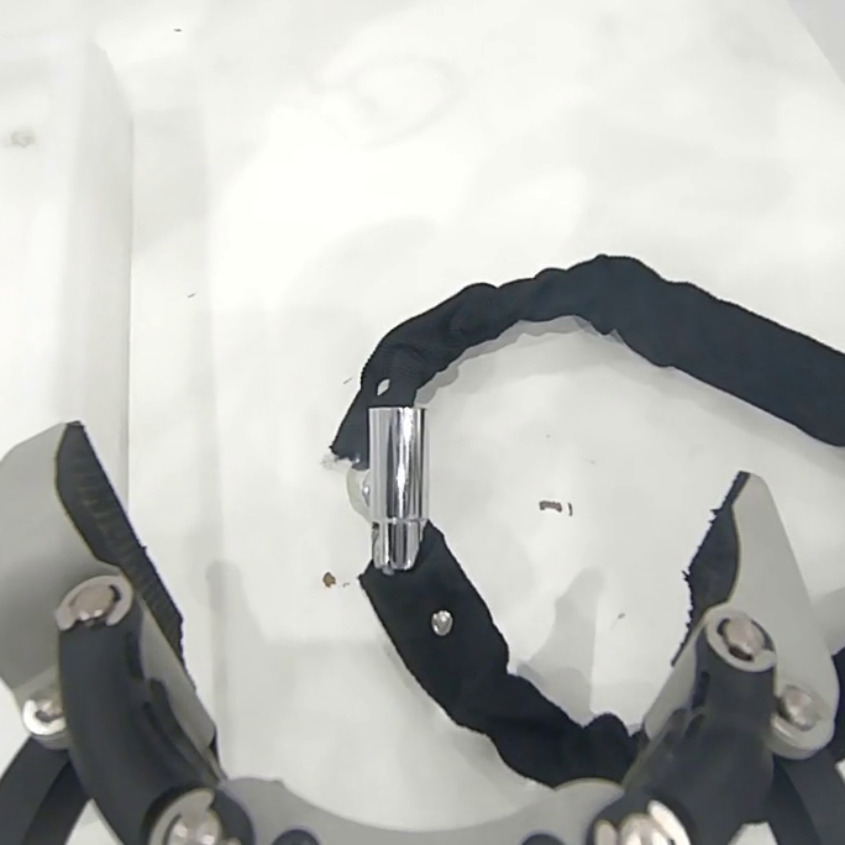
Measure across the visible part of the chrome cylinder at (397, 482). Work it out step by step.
Physical size ~ 4.9 cm
Edge pixels: (397, 407), (397, 570)
Size in pixels = 570 - 407 = 163 px
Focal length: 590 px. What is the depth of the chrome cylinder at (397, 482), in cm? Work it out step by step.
Distance = focal length * physical size / size in pixels = 590 * 4.9 / 163 = 17.7 cm
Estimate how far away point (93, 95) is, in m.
0.246
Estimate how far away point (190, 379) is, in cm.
23.1
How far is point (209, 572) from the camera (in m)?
0.202
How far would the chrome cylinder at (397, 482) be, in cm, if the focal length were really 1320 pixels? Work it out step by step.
Distance = focal length * physical size / size in pixels = 1320 * 4.9 / 163 = 39.7 cm
